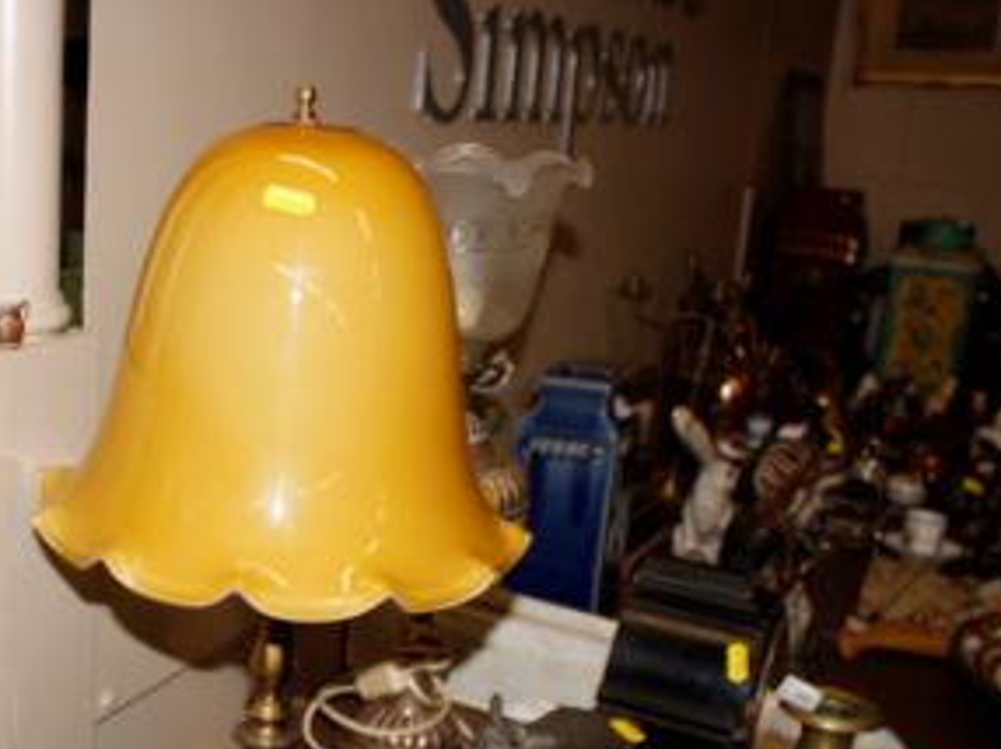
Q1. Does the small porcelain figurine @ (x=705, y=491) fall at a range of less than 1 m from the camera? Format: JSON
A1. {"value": false}

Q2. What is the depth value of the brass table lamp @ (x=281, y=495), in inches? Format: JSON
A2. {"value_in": 37.0}

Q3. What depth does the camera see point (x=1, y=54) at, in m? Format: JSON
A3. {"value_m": 1.071}

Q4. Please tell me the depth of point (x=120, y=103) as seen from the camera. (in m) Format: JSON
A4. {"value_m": 1.152}

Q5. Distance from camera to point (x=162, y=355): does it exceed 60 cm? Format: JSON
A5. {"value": true}

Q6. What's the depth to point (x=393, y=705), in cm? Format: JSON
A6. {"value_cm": 119.8}

